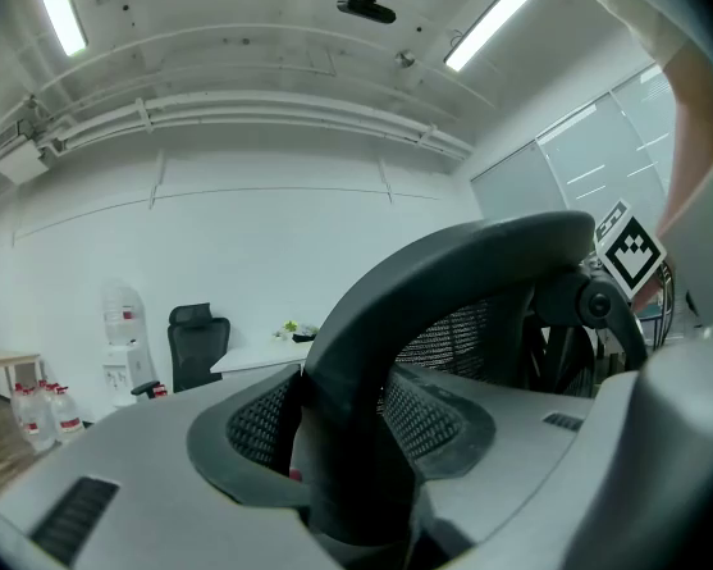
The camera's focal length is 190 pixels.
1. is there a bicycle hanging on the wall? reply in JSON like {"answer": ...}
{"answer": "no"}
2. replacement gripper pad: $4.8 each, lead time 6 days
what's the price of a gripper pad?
$4.8 each
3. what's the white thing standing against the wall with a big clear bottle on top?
It's a water dispenser.
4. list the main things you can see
office chairs, desks, water dispenser, water jugs, ceiling lights, black-and-white marker
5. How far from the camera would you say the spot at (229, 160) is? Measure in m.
1.57 m
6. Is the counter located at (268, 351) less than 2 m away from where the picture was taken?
yes
